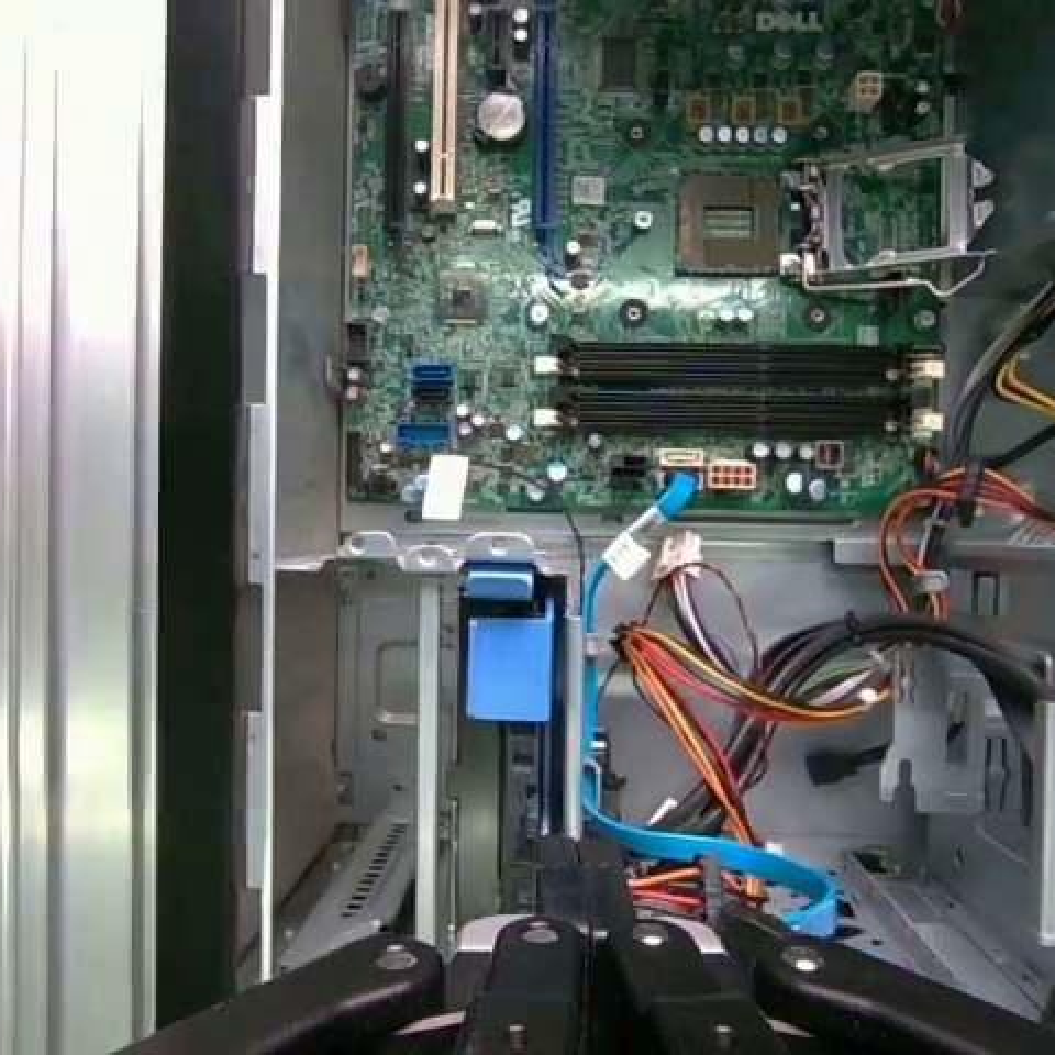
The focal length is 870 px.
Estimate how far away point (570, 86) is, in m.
0.359
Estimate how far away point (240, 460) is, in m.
0.210
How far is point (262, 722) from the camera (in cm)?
21.5
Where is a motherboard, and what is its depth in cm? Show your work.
Position in the image: (647, 225)
Edges: (349, 246), (940, 260)
Size in pixels = sqrt((940 - 349)^2 + (260 - 246)^2) = 591 px
Actual size: about 23.5 cm
Depth = focal length * actual size / size in pixels = 870 * 23.5 / 591 = 34.6 cm
